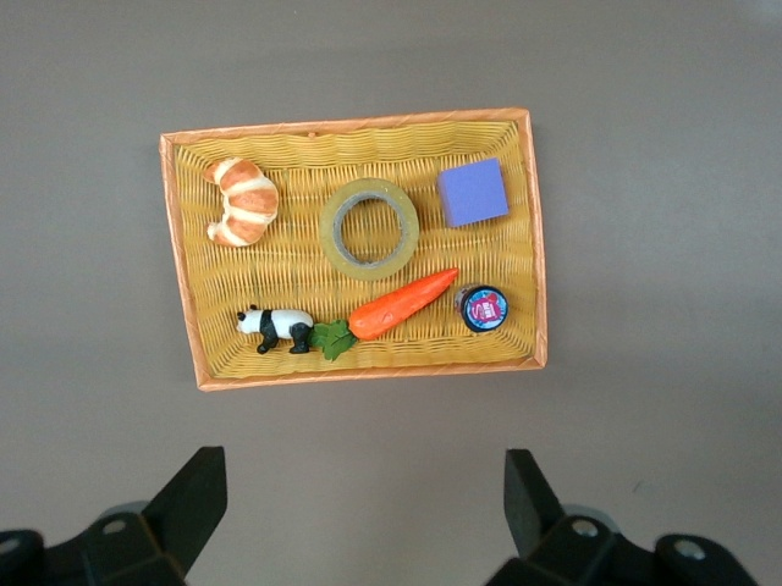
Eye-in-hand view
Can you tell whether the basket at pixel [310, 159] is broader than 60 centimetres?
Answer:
no
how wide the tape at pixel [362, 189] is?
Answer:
10.7 centimetres
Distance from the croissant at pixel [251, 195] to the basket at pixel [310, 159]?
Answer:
8.3 centimetres
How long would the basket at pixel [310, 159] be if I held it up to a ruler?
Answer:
39.5 centimetres
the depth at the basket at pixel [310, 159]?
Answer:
54.4 centimetres
